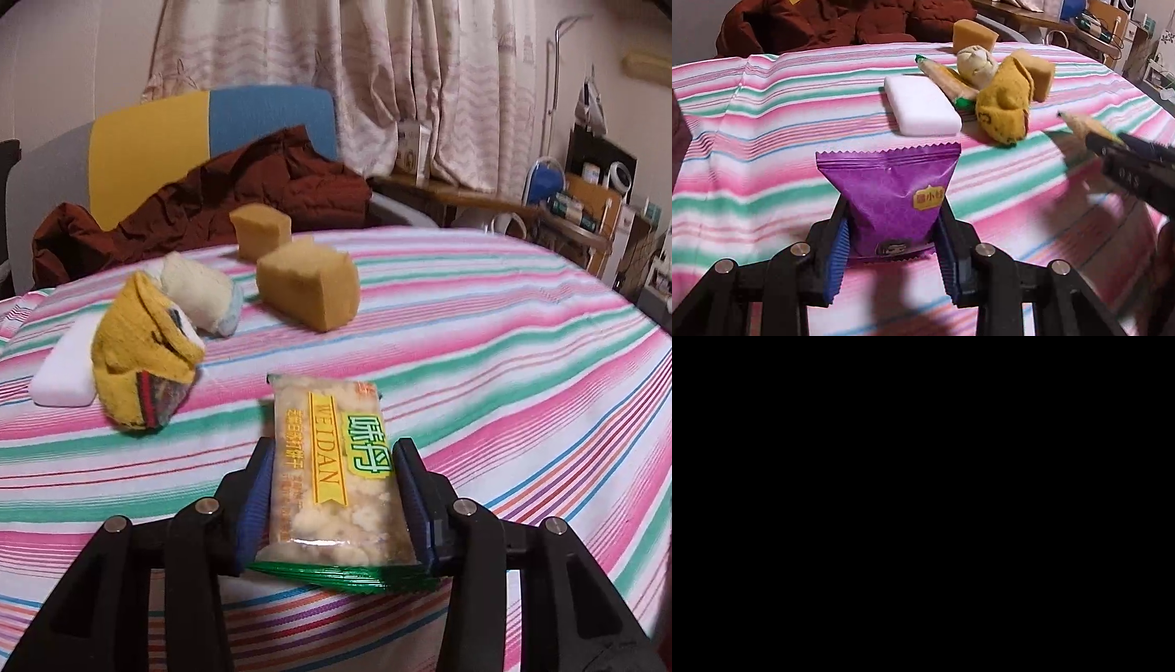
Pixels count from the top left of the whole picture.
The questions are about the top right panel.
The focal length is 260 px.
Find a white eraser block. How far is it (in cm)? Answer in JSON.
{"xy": [922, 106], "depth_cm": 24.0}
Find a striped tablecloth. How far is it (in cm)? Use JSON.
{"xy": [750, 173], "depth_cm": 18.4}
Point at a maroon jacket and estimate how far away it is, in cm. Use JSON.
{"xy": [847, 13], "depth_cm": 81.2}
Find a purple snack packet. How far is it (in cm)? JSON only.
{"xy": [893, 195], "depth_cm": 9.1}
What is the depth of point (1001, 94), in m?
0.216
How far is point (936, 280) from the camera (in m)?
0.124
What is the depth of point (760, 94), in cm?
28.9
